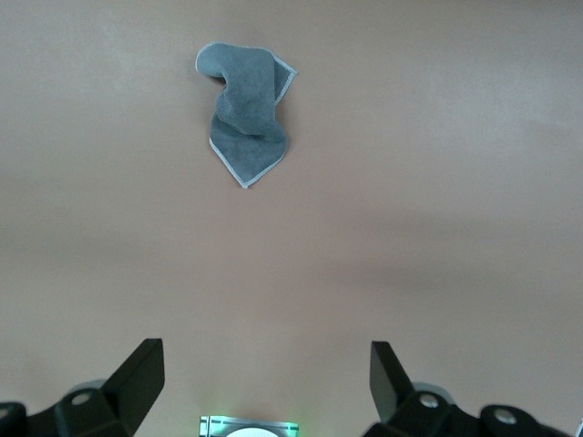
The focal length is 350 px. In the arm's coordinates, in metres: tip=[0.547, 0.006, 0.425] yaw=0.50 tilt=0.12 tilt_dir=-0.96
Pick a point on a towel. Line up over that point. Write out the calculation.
Towel: pixel (248, 137)
Where the gripper would land: (280, 195)
Error right in the picture ≈ -0.049 m
Error up in the picture ≈ 0.094 m
Picture right, in the arm's axes = (cos(yaw), sin(yaw)) = (cos(0.50), sin(0.50)) = (0.878, 0.479)
Picture up, in the arm's axes = (-sin(yaw), cos(yaw)) = (-0.479, 0.878)
Move = error right × picture right + error up × picture up = -0.049 × (0.878, 0.479) + 0.094 × (-0.479, 0.878) = (-0.088, 0.059) m
Goal = tip + move = (0.547, 0.006) + (-0.088, 0.059) = (0.459, 0.065) m
Distance to move = √((-0.088)² + 0.059²) = 0.106 m
Already lined up (within 0.02 m)? 0.106 ≥ 0.02, so no
